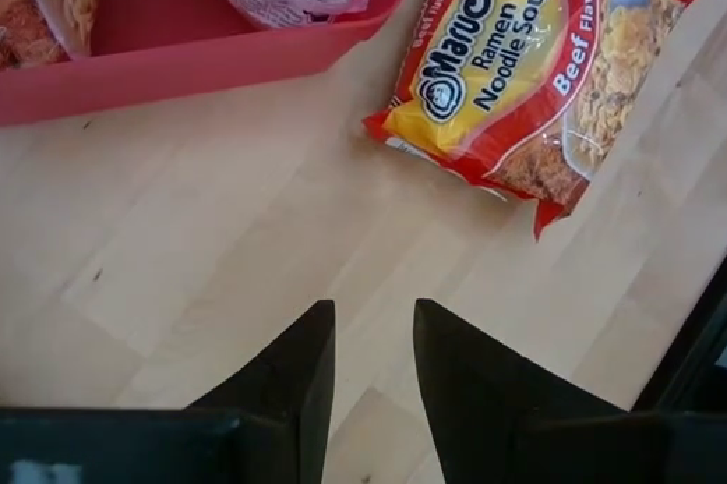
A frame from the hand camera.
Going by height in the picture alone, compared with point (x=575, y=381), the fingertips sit higher.
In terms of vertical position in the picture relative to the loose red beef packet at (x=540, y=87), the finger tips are further down.
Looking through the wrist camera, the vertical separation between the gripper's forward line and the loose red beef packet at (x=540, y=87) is 5.0cm up.
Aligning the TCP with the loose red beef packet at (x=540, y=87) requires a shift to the right.
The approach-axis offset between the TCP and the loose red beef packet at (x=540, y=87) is 10.8cm.
